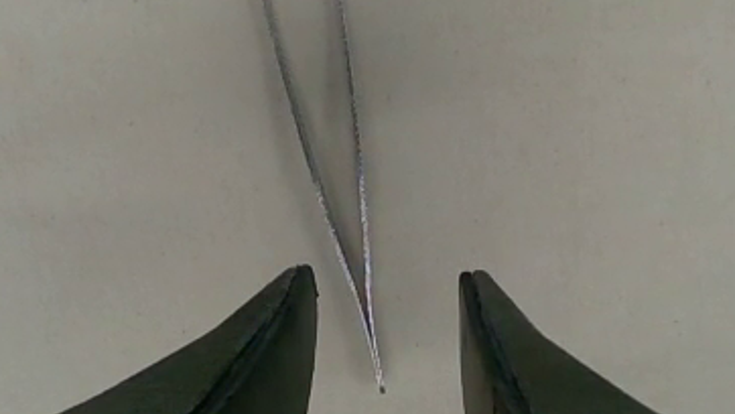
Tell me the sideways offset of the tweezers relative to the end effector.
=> left by 11 mm
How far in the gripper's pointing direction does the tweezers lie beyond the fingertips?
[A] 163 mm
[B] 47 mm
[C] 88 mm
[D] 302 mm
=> B
